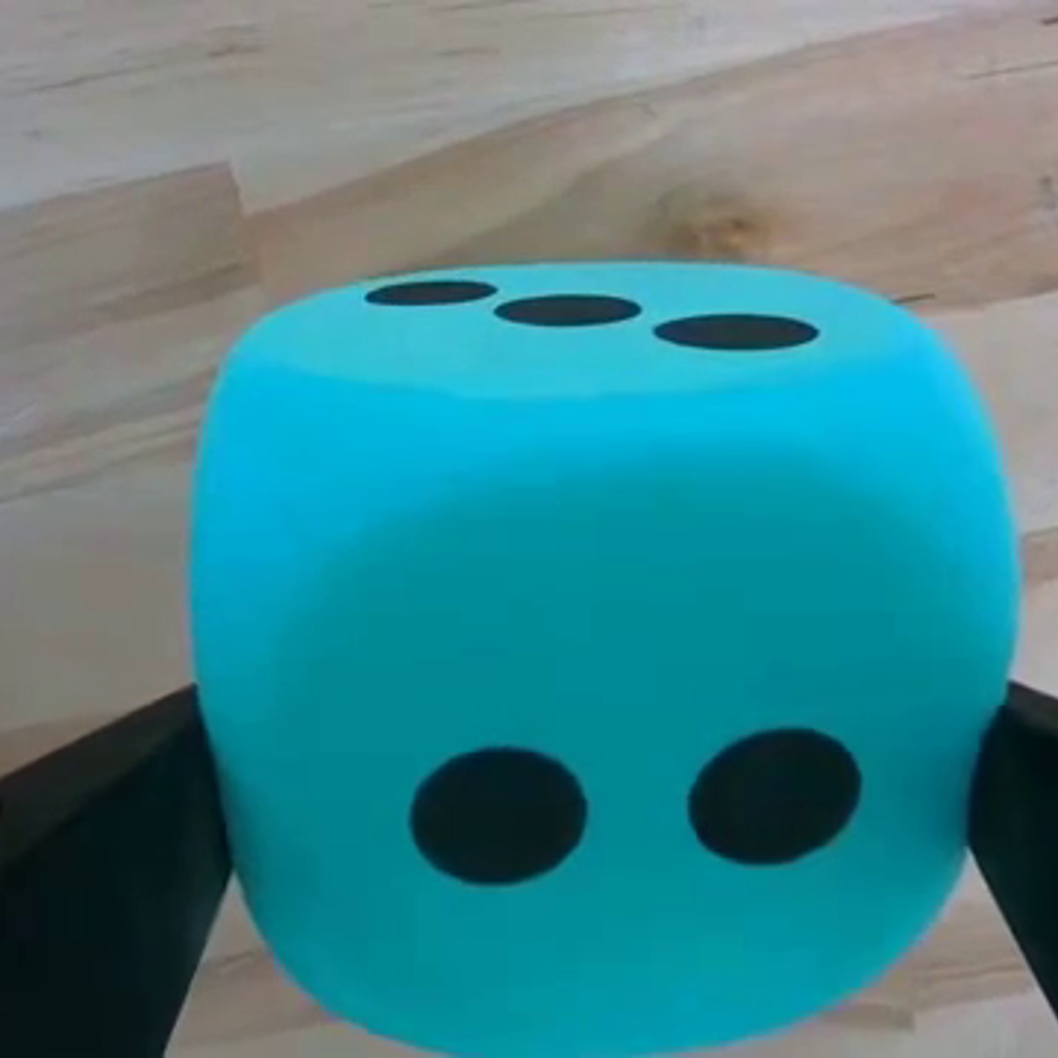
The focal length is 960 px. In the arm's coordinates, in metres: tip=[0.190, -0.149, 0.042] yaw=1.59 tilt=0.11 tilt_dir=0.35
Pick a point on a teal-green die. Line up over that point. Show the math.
Teal-green die: at (598, 630)
Spot straight below the gripper: (605, 702)
Gap right in the image ≈ -0.004 m
Gap up in the image ≈ 0.023 m
Image right, in the arm's axes = (cos(yaw), sin(yaw)) = (cos(1.59), sin(1.59)) = (-0.019, 1.000)
Image up, in the arm's axes = (-sin(yaw), cos(yaw)) = (-1.000, -0.019)
Move = gap right · image right + gap up · image up = -0.004 · (-0.019, 1.000) + 0.023 · (-1.000, -0.019) = (-0.023, -0.004) m
Target = tip + move = (0.190, -0.149) + (-0.023, -0.004) = (0.167, -0.153) m
Length of the move = √((-0.023)² + (-0.004)²) = 0.023 m
Lined up before the move (within 0.02 m)? 0.023 ≥ 0.02, so no
